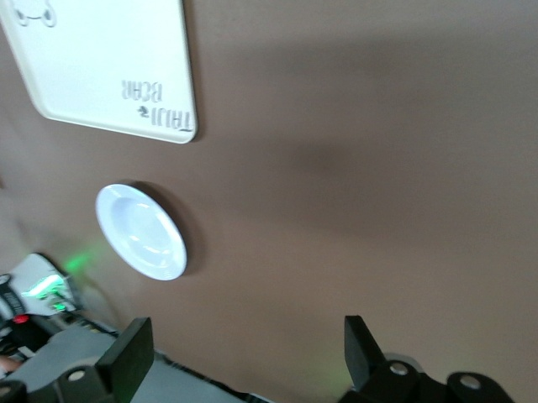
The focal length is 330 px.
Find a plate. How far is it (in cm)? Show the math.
Pixel: (143, 234)
Opposite edges: (100, 191), (182, 273)
Apparent span = sqrt((182 - 100)^2 + (273 - 191)^2) = 116 px
Physical span ≈ 22.0 cm
Depth = focal length * physical span / apparent span = 330 * 22.0 / 116 = 62.6 cm
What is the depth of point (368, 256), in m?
0.452
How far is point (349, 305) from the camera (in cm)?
51.1
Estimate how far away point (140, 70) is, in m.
0.474
